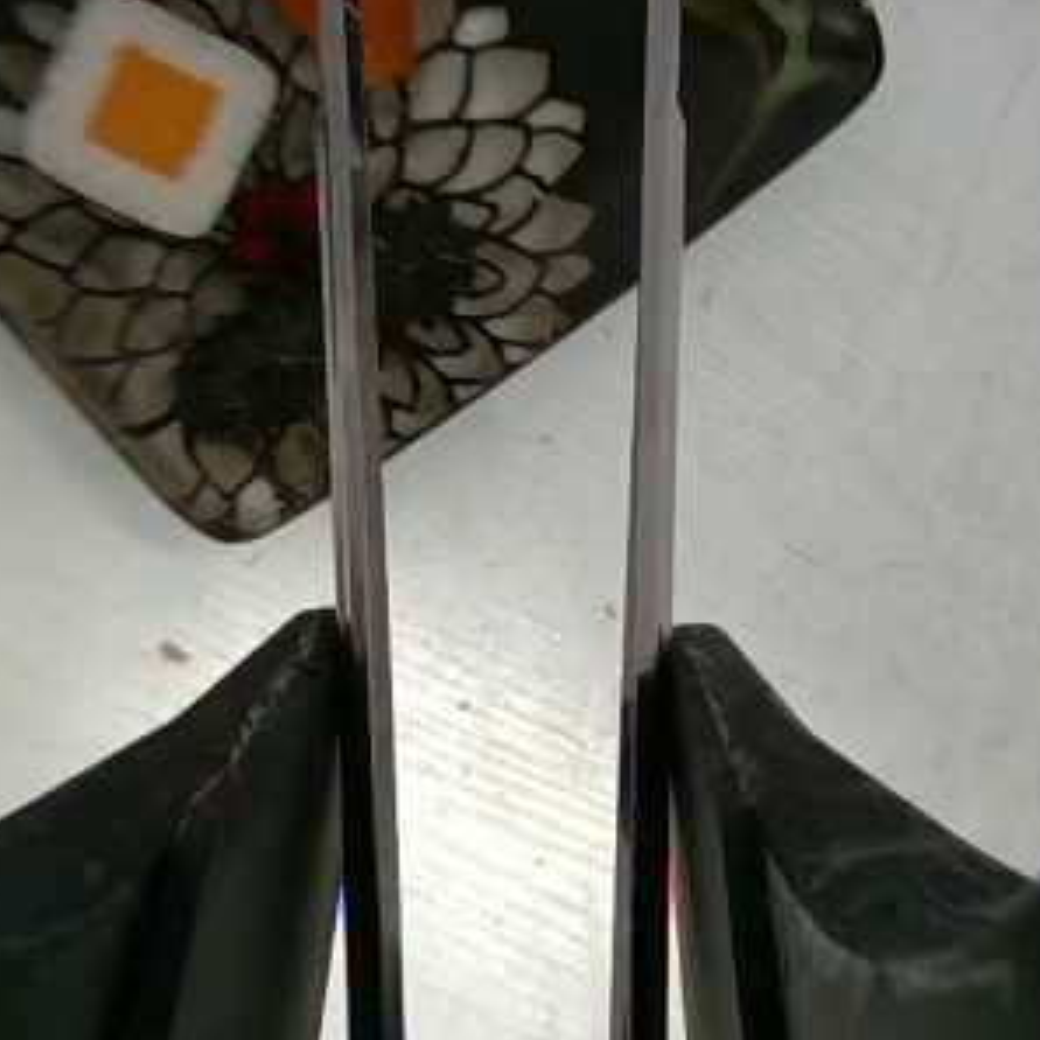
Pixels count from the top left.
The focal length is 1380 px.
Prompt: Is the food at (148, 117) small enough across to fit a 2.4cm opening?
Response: No

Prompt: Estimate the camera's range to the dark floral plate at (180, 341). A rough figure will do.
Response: 30cm

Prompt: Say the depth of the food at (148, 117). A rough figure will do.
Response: 27cm

